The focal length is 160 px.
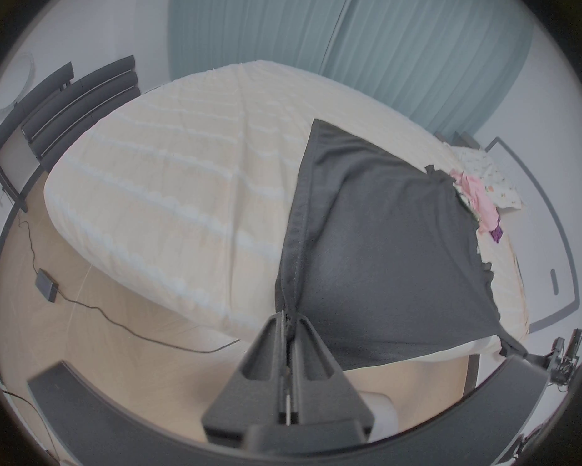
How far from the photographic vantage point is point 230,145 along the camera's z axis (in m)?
0.232

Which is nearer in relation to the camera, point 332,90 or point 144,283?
point 144,283

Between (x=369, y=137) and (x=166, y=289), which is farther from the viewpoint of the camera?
(x=369, y=137)

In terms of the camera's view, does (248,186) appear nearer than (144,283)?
No

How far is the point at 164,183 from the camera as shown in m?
0.170

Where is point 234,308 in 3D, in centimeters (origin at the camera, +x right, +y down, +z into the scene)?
(-5.3, 7.1, 13.9)

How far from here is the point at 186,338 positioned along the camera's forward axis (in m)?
0.402

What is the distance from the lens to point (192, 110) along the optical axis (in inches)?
10.86

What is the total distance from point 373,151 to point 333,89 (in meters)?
0.647

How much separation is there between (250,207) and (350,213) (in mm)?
123

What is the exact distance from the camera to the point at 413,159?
0.430m

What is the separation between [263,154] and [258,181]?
0.061 metres

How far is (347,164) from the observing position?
24.6cm

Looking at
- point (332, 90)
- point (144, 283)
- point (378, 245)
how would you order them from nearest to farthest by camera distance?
point (144, 283) → point (378, 245) → point (332, 90)

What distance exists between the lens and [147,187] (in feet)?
0.525

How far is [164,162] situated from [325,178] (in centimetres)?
23.4

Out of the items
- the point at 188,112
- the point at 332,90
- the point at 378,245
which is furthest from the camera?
the point at 332,90

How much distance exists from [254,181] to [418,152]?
2.176 feet

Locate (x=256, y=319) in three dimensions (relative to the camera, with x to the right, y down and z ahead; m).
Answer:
(-0.033, 0.082, 0.141)

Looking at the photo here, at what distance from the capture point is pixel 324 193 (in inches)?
7.88

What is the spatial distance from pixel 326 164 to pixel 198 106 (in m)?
0.341

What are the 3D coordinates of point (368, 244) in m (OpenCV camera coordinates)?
(0.093, 0.013, 0.182)

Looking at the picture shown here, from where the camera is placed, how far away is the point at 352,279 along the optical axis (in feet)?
0.520
